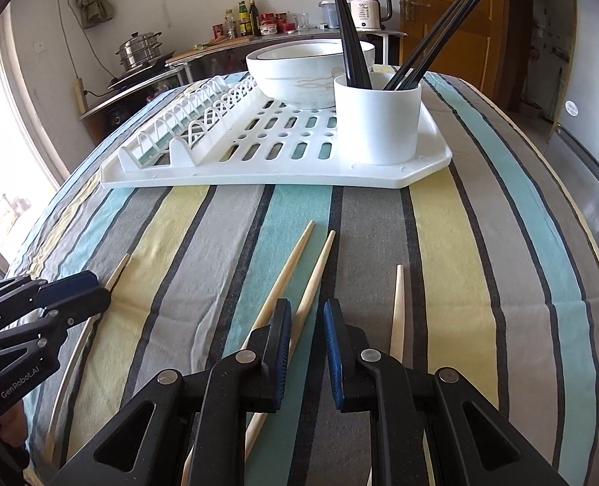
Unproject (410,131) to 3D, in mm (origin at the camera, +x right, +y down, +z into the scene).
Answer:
(81, -82, 162)

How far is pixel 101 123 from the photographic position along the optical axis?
3.648 ft

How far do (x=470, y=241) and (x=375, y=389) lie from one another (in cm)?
12.9

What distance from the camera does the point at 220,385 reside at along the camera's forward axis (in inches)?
2.49

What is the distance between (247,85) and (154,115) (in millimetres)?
229

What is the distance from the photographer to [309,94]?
0.238 m

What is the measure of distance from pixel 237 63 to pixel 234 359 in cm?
162.5

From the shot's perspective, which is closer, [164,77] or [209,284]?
[209,284]

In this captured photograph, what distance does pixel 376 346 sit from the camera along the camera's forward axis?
114mm

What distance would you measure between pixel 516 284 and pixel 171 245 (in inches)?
9.46

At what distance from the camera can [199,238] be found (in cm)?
17.2

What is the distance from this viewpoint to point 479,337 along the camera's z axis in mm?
106

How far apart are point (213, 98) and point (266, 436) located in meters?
0.431

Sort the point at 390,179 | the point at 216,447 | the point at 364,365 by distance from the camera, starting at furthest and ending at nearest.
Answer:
the point at 390,179, the point at 364,365, the point at 216,447

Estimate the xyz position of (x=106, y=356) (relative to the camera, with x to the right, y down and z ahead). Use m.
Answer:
(-0.126, 0.074, 0.119)

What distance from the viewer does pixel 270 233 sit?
0.166 m

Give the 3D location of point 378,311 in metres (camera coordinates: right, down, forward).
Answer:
(0.041, 0.036, 0.126)

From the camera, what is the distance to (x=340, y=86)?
0.153 meters

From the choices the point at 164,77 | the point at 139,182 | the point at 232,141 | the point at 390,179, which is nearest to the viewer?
the point at 390,179

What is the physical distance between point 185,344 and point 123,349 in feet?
0.161

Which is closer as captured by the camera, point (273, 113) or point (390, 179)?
point (390, 179)

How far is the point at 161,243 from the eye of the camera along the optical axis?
0.174m
